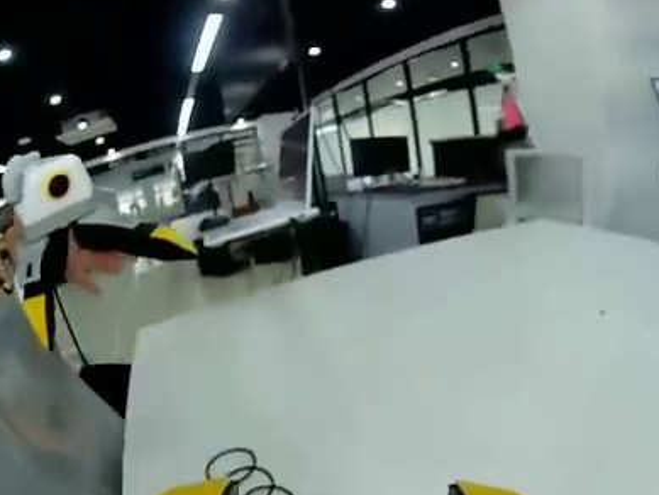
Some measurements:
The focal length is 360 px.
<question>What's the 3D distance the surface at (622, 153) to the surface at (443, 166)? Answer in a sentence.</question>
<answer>The distance is about 202 cm.</answer>
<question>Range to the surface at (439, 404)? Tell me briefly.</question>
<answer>About 28 cm from the camera.</answer>
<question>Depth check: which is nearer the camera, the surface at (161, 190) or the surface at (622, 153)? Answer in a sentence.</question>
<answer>The surface at (622, 153) is in front.</answer>
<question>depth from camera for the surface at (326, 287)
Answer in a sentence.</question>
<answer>That's 64 cm.</answer>
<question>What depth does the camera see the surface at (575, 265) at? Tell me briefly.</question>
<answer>Maybe 58 cm.</answer>
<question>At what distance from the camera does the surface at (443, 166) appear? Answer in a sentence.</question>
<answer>That's 356 cm.</answer>
